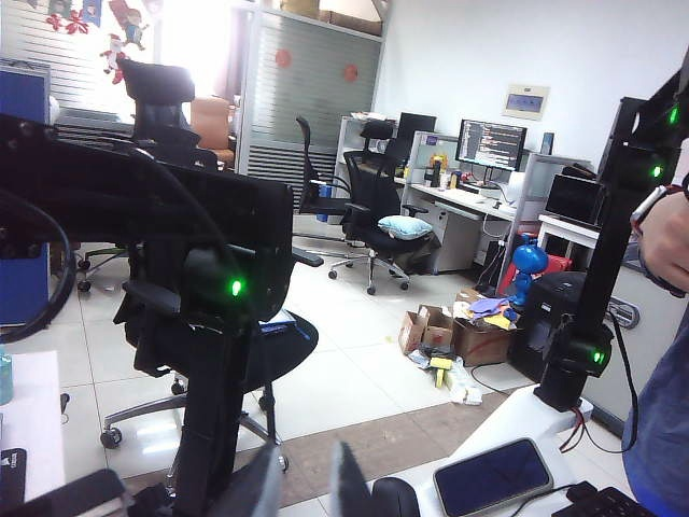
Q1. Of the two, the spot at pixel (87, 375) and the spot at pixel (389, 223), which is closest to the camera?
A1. The spot at pixel (87, 375)

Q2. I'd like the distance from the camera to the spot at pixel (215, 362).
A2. 0.40 m

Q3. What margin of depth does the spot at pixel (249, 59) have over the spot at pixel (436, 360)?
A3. 2.18 m

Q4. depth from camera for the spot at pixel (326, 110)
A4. 5.15 m

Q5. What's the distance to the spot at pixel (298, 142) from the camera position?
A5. 5.13 m

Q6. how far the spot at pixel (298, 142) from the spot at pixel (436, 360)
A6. 3.30 m

